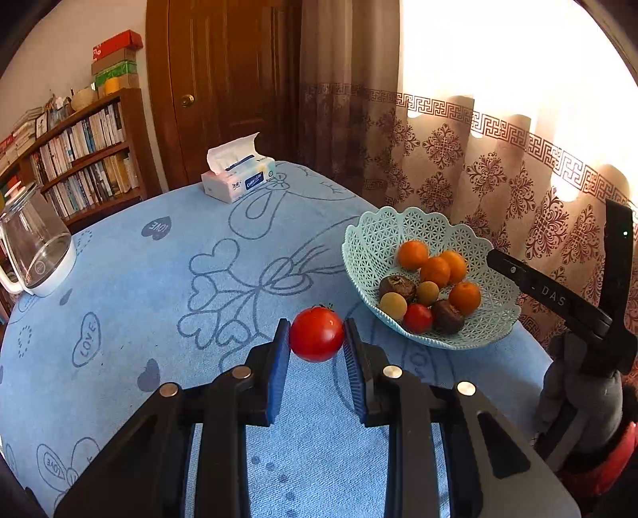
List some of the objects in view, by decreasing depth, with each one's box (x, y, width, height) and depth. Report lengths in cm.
book: [123, 155, 16, 33]; 93.1 cm
wooden bookshelf: [0, 88, 161, 145]; 84.6 cm
tissue box: [201, 155, 74, 49]; 40.0 cm
light green plastic basket: [342, 207, 178, 143]; 29.8 cm
orange fruit: [397, 240, 32, 31]; 28.6 cm
orange fruit: [440, 250, 27, 34]; 26.8 cm
orange fruit: [419, 256, 32, 33]; 25.4 cm
yellow-green round fruit: [416, 281, 23, 25]; 23.9 cm
orange fruit: [448, 281, 34, 35]; 23.2 cm
yellow-green round fruit: [379, 292, 29, 29]; 22.4 cm

